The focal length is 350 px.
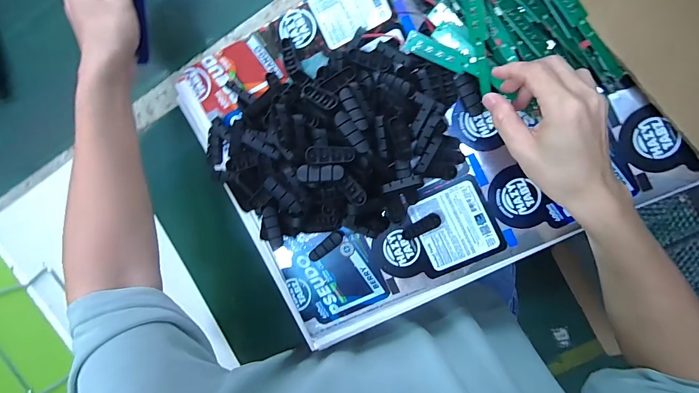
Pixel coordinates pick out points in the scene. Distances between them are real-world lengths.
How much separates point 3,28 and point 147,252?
0.422 metres

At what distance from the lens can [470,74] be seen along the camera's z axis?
377 mm

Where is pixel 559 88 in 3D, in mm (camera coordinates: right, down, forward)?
(163, -84, 269)

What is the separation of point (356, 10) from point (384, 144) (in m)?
0.167

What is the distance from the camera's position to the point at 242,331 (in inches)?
18.75

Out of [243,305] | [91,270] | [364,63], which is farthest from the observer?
[243,305]

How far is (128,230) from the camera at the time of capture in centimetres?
33.5

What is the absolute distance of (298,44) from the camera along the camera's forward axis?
1.351 ft

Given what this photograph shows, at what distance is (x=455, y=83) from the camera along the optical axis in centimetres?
38.7

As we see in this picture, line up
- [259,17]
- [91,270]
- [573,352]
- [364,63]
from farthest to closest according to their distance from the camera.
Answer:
[573,352], [259,17], [364,63], [91,270]

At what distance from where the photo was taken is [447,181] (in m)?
0.400

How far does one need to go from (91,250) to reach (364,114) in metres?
0.284

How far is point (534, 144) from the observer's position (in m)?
0.297

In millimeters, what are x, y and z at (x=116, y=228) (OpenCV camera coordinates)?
(-219, 31, 326)

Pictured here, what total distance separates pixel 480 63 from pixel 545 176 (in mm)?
147

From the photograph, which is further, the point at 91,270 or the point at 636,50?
the point at 636,50

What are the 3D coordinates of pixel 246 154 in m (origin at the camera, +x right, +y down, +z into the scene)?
(-0.120, -0.048, 0.401)

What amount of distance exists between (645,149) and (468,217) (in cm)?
19.4

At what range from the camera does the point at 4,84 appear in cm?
49.1

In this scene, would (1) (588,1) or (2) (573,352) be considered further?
(2) (573,352)

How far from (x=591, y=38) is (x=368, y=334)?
1.401 ft

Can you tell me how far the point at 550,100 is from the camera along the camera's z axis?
0.275m
